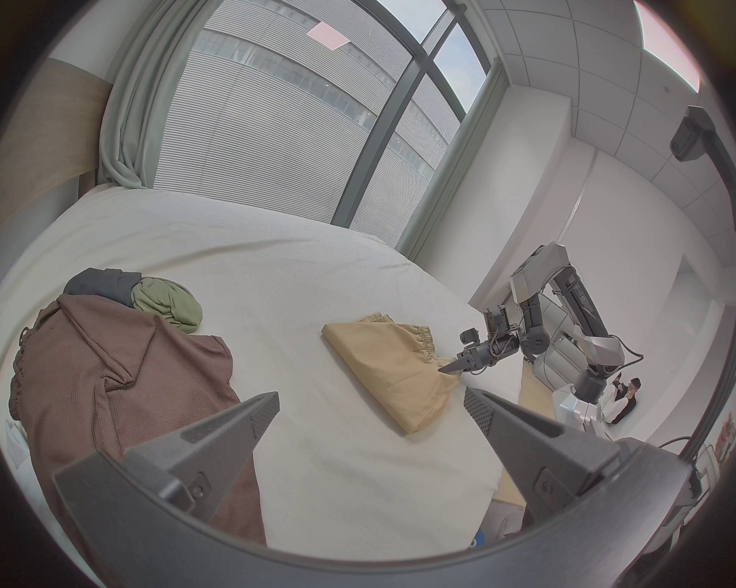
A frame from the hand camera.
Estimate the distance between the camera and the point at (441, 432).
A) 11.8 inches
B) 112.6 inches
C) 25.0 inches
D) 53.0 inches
A) 11.8 inches
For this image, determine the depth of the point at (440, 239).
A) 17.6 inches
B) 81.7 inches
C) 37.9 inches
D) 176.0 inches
B) 81.7 inches
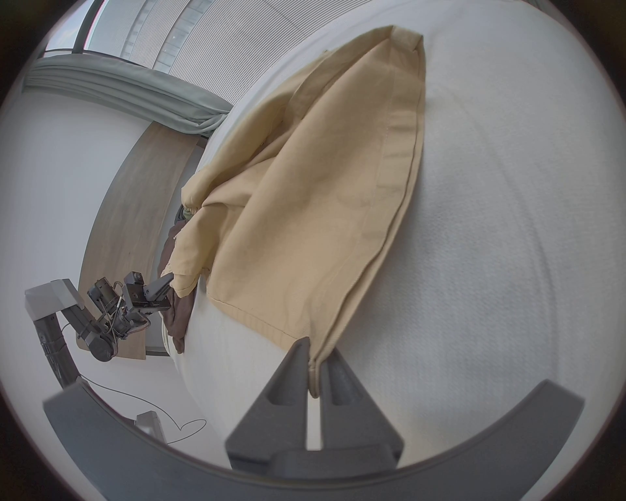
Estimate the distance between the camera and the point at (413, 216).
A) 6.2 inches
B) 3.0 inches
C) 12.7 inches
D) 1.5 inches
B) 3.0 inches
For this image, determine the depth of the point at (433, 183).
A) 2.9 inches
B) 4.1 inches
A) 2.9 inches
